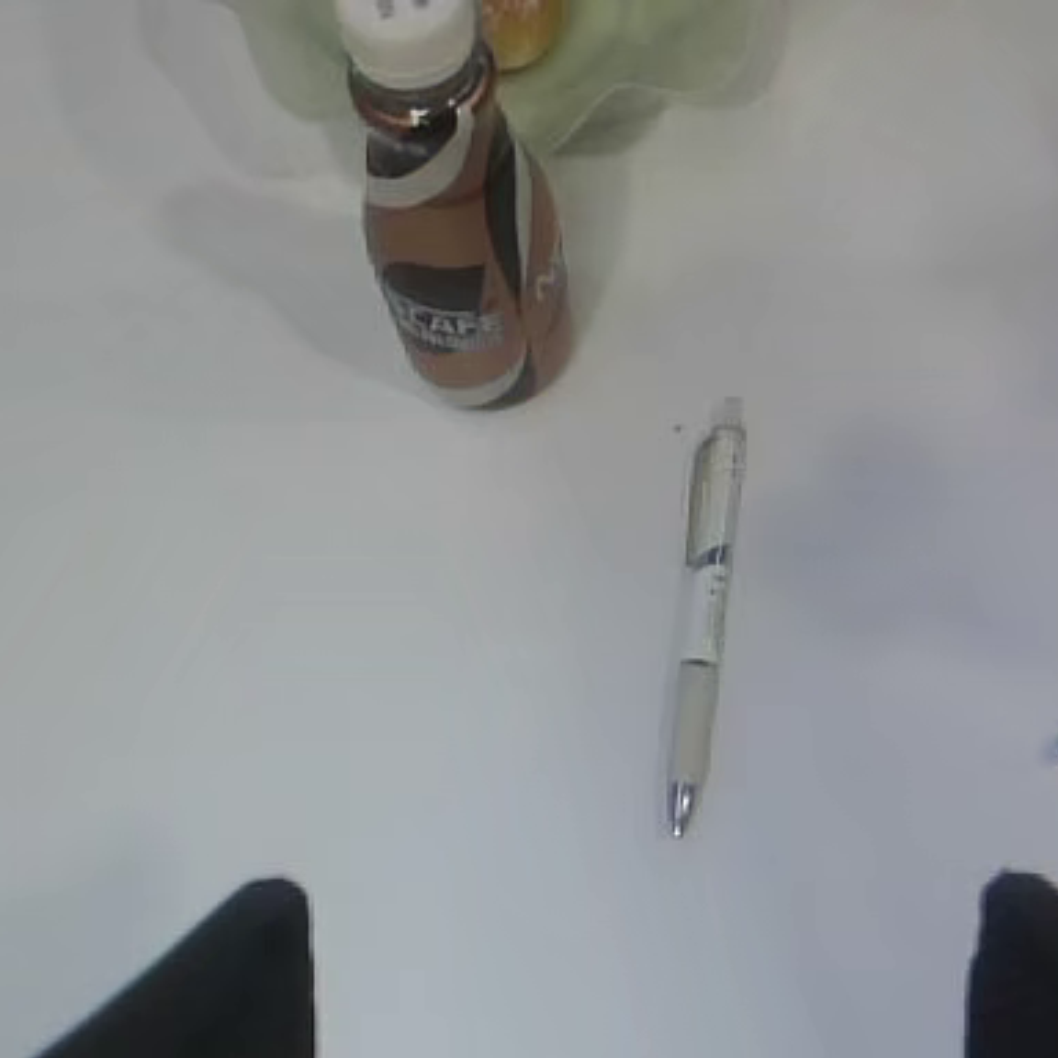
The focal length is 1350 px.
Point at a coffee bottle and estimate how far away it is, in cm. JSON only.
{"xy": [458, 205], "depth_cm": 36.4}
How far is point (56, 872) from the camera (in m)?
0.416
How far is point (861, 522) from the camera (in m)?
0.442
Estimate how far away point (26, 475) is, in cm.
46.1
